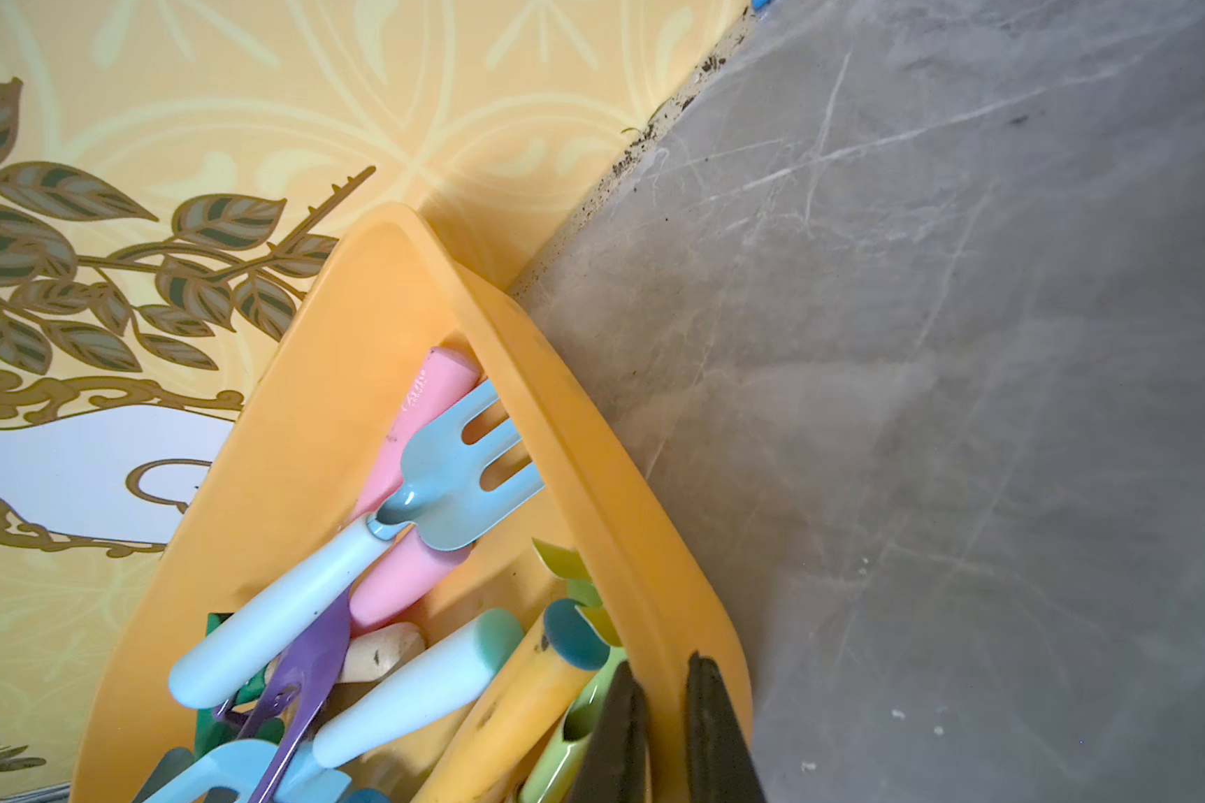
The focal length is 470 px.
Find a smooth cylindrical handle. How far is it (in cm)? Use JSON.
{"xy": [235, 651], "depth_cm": 18.9}
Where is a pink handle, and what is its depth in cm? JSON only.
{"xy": [407, 573], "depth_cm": 20.1}
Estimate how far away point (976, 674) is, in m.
0.113
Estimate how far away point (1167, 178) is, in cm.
11.5
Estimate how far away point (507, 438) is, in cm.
18.7
